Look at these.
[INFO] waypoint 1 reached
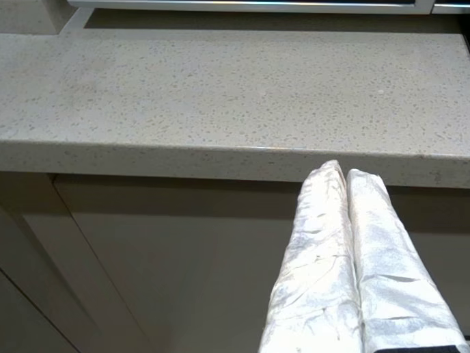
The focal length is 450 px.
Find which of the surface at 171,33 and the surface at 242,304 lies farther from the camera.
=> the surface at 242,304
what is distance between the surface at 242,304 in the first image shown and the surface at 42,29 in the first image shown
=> 41.8 centimetres
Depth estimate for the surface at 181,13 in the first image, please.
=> 54.1 centimetres
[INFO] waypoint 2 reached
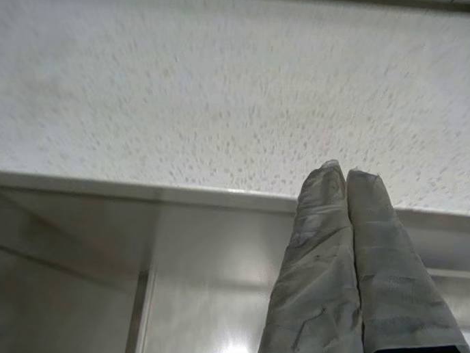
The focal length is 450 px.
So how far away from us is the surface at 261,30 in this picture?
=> 39.5 centimetres
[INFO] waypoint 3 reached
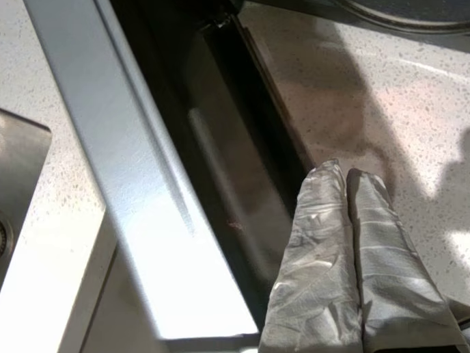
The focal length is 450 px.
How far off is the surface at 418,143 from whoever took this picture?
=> 38.0 centimetres
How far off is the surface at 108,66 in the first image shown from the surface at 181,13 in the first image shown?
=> 12.4 centimetres
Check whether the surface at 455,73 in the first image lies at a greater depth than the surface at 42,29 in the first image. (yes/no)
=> no
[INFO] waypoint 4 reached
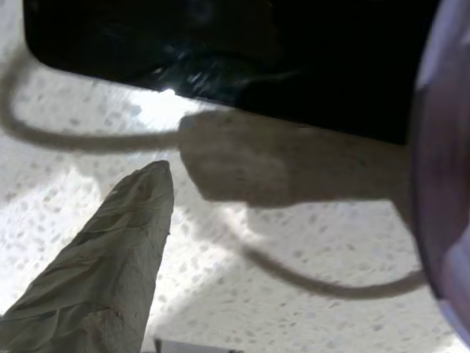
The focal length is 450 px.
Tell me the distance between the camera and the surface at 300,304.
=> 15.8 centimetres
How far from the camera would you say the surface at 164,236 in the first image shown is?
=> 52.9 centimetres
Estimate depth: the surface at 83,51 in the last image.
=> 12.6 centimetres
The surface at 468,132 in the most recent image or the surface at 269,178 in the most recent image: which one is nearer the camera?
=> the surface at 468,132 in the most recent image
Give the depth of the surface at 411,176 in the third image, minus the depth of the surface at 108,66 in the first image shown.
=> -9.0 centimetres
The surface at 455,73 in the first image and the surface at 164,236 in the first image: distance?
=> 36.0 centimetres
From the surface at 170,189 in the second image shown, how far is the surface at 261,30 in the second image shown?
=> 16.0 centimetres
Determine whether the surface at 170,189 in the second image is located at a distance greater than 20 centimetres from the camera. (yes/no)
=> yes
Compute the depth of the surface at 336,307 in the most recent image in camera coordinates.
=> 15.7 centimetres
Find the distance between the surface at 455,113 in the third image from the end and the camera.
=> 36.1 centimetres
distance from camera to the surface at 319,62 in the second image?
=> 38.1 centimetres
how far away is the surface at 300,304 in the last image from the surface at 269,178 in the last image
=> 5.2 centimetres
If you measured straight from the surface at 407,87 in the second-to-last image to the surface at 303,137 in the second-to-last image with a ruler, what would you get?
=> 10.5 centimetres
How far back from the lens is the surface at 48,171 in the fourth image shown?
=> 14.7 centimetres
